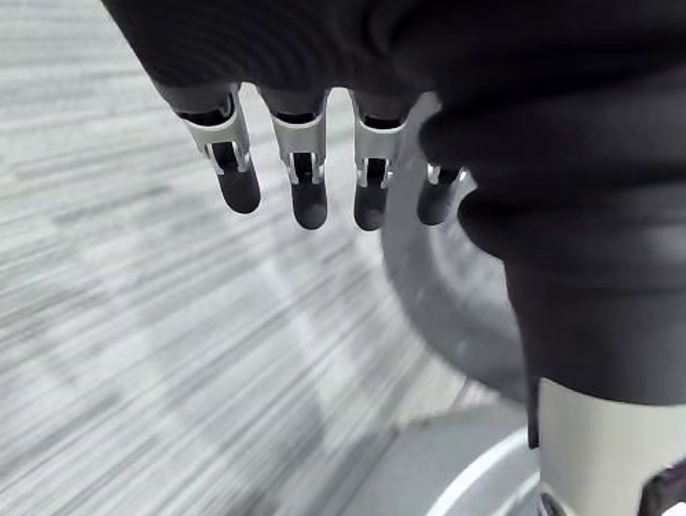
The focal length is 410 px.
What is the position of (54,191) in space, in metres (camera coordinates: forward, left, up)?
(0.546, 0.342, 0.077)

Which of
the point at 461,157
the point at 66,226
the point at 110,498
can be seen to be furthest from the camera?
the point at 66,226

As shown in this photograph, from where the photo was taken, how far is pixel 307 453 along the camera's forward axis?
0.553 metres

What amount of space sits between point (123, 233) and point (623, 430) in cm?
59.3

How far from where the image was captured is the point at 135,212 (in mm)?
583

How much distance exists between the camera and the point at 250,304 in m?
0.606

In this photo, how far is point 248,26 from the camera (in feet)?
0.224

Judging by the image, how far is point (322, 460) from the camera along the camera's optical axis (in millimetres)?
560

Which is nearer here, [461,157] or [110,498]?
[461,157]

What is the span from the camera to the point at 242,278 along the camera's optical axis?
61.7cm

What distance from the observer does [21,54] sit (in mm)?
601

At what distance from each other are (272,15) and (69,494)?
52.1 cm

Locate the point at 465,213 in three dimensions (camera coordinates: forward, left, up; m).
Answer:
(0.073, -0.022, 0.008)

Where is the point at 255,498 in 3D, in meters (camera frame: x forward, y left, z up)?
(0.502, 0.105, -0.290)

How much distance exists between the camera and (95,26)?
674mm

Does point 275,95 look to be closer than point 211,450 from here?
Yes

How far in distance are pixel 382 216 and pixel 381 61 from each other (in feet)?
0.368

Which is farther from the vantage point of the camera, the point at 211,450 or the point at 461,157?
the point at 211,450

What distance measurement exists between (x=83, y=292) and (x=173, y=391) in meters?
0.152

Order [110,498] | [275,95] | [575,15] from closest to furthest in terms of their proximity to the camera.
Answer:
1. [575,15]
2. [275,95]
3. [110,498]

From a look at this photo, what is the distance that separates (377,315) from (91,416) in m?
0.413

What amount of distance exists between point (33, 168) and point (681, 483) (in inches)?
25.89

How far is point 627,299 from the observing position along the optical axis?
0.187ft
